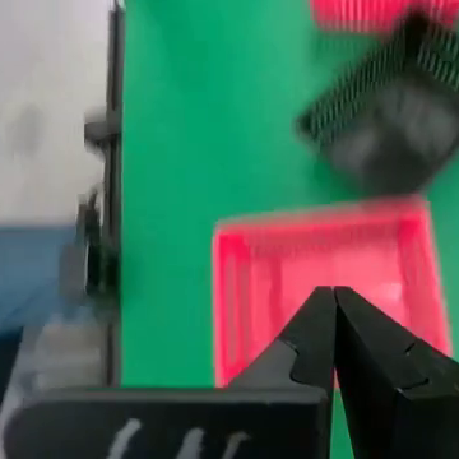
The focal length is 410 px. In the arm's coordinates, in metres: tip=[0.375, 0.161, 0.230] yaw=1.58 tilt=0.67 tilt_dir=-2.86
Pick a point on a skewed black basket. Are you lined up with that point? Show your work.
Skewed black basket: pixel (389, 123)
Where the gripper would land if lowered straight down: (367, 334)
Gap right in the picture ≈ 0.028 m
Gap up in the picture ≈ 0.180 m
Picture right, in the arm's axes = (cos(yaw), sin(yaw)) = (cos(1.58), sin(1.58)) = (-0.009, 1.000)
Picture up, in the arm's axes = (-sin(yaw), cos(yaw)) = (-1.000, -0.009)
Move = gap right * picture right + gap up * picture up = 0.028 * (-0.009, 1.000) + 0.180 * (-1.000, -0.009) = (-0.180, 0.026) m
Target = tip + move = (0.375, 0.161) + (-0.180, 0.026) = (0.195, 0.187) m
Length of the move = sqrt((-0.180)^2 + 0.026^2) = 0.182 m
Lined up (within 0.02 m)? 0.182 >= 0.02, so no
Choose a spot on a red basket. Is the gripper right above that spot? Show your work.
Red basket: pixel (358, 246)
Where the gripper would land if lowered straight down: (367, 334)
Gap right in the picture ≈ -0.003 m
Gap up in the picture ≈ 0.068 m
Picture right, in the arm's axes = (cos(yaw), sin(yaw)) = (cos(1.58), sin(1.58)) = (-0.009, 1.000)
Picture up, in the arm's axes = (-sin(yaw), cos(yaw)) = (-1.000, -0.009)
Move = gap right * picture right + gap up * picture up = -0.003 * (-0.009, 1.000) + 0.068 * (-1.000, -0.009) = (-0.068, -0.004) m
Target = tip + move = (0.375, 0.161) + (-0.068, -0.004) = (0.307, 0.157) m
Length of the move = sqrt((-0.068)^2 + (-0.004)^2) = 0.068 m
Lined up (within 0.02 m)? 0.068 >= 0.02, so no
